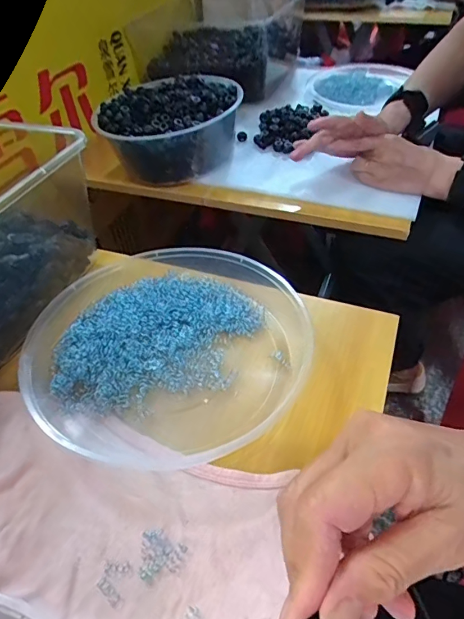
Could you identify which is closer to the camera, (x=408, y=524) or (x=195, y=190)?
(x=408, y=524)

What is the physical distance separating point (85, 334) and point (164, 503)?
0.17 metres

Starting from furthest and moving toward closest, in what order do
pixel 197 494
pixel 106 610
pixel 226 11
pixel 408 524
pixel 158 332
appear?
1. pixel 226 11
2. pixel 158 332
3. pixel 197 494
4. pixel 106 610
5. pixel 408 524

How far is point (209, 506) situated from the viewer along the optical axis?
30.0 centimetres

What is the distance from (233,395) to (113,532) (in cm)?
13.2

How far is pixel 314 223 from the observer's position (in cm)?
61.8

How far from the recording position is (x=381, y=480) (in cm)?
16.9

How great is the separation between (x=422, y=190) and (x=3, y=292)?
1.746ft

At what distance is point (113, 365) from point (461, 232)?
48.6 centimetres

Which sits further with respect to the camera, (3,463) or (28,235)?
(28,235)

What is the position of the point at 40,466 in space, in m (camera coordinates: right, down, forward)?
(-0.141, 0.116, 0.320)

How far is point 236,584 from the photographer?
10.51 inches

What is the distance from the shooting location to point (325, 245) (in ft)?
2.09

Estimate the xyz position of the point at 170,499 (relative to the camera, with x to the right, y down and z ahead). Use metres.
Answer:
(-0.043, 0.132, 0.302)

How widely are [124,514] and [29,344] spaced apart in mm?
159

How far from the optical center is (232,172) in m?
0.69

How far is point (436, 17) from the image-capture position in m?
1.15

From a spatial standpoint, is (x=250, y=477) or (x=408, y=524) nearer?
(x=408, y=524)

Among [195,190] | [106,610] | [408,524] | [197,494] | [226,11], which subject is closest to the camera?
[408,524]

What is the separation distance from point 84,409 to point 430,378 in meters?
0.86

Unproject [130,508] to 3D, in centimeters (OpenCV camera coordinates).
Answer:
(-7.0, 13.7, 30.0)

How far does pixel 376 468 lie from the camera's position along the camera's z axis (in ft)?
0.56

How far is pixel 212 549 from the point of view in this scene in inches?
11.05
